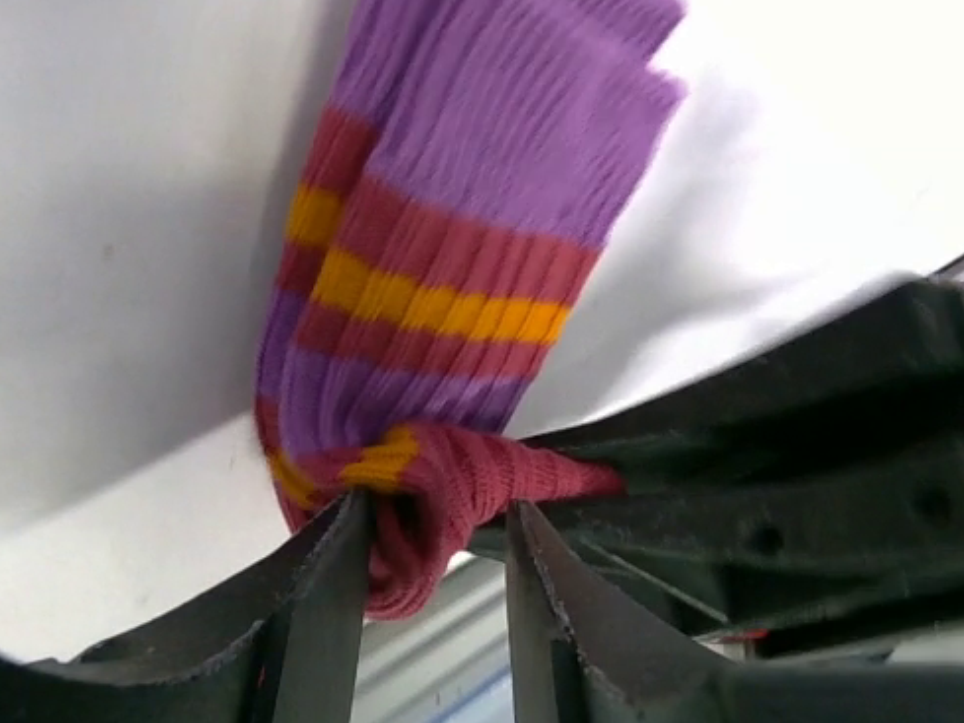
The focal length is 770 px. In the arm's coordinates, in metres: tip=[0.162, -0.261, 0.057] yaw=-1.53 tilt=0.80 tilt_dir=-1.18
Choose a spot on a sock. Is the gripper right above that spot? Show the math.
Sock: at (531, 111)
Going straight down, the gripper lands at: (365, 457)
Error right in the image ≈ 0.048 m
Error up in the image ≈ 0.061 m
Image right, in the arm's axes = (cos(yaw), sin(yaw)) = (cos(-1.53), sin(-1.53)) = (0.041, -0.999)
Image up, in the arm's axes = (-sin(yaw), cos(yaw)) = (0.999, 0.041)
Move = error right × image right + error up × image up = 0.048 × (0.041, -0.999) + 0.061 × (0.999, 0.041) = (0.063, -0.045) m
New position = tip + move = (0.162, -0.261) + (0.063, -0.045) = (0.225, -0.306) m
Distance to move = √(0.063² + (-0.045)²) = 0.077 m
Lined up (within 0.02 m)? 0.077 ≥ 0.02, so no
